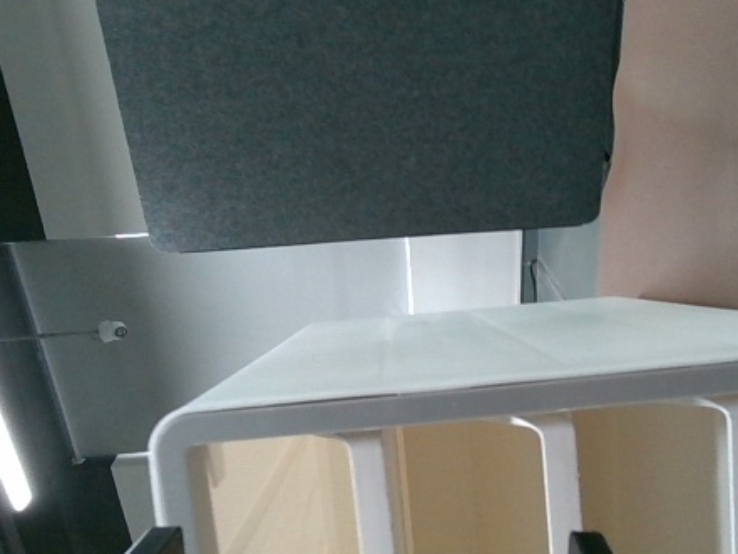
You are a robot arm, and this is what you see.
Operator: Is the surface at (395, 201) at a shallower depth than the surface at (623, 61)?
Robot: No.
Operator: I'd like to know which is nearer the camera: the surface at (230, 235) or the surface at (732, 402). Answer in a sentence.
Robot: Looking at the surface at (230, 235) and the surface at (732, 402), the camera sits closer to the surface at (732, 402).
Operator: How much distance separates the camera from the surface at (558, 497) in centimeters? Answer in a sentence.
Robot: The depth of the surface at (558, 497) is 21.6 cm.
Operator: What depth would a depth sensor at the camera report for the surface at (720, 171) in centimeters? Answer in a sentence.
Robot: The depth of the surface at (720, 171) is 40.3 cm.
